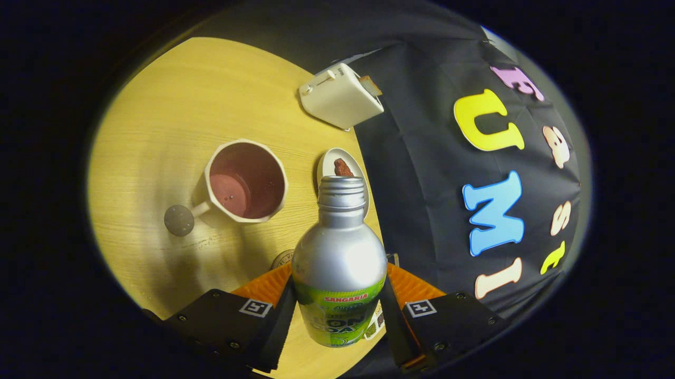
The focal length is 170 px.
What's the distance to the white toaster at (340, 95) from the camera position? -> 339 millimeters or so.
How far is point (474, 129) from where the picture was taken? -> Around 487 millimeters.
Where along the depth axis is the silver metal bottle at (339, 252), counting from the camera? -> I'd estimate 91 millimeters.
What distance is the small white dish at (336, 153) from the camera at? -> Estimated at 436 millimeters.
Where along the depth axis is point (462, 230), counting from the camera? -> Estimated at 536 millimeters.
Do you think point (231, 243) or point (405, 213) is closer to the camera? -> Closer: point (231, 243)
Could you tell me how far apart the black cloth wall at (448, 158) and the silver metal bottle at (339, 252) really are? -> Close to 649 millimeters.
